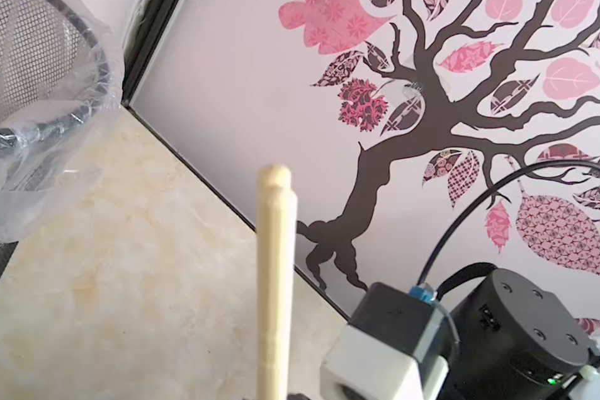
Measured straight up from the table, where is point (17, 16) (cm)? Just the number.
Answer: 24.4
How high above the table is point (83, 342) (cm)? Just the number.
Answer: 0.0
